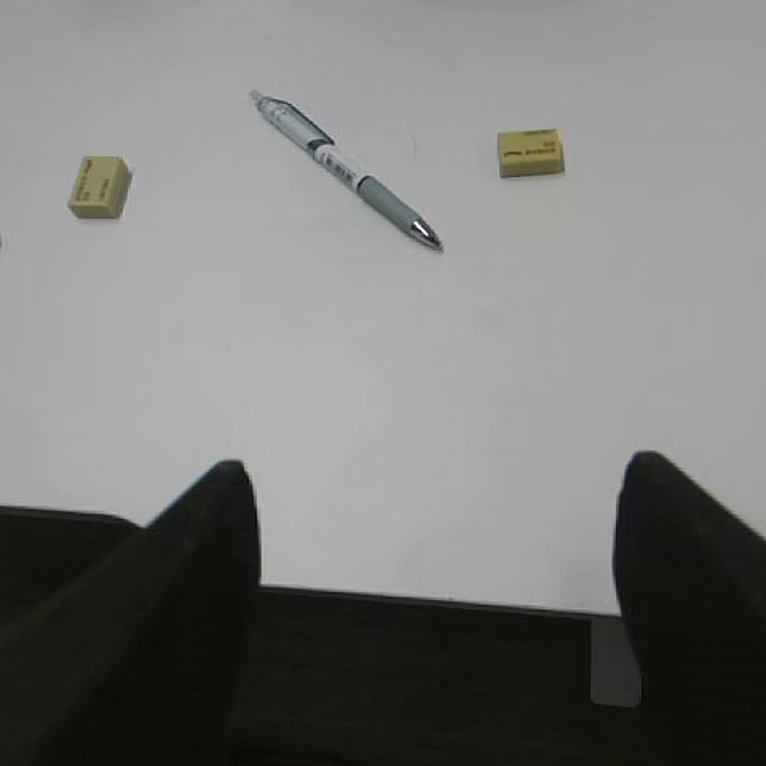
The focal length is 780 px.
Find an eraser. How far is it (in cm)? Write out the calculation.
Position in the image: (530, 152)
Edges: (498, 155), (562, 150)
Size in pixels = sqrt((562 - 498)^2 + (155 - 150)^2) = 64 px
Physical size ≈ 3.3 cm
Distance from the camera = focal length * physical size / size in pixels = 780 * 3.3 / 64 = 40.2 cm
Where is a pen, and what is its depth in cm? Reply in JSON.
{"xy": [281, 115], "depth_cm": 42.8}
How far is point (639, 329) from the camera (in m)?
0.368
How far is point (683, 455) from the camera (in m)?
0.339
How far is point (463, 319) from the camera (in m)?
0.374
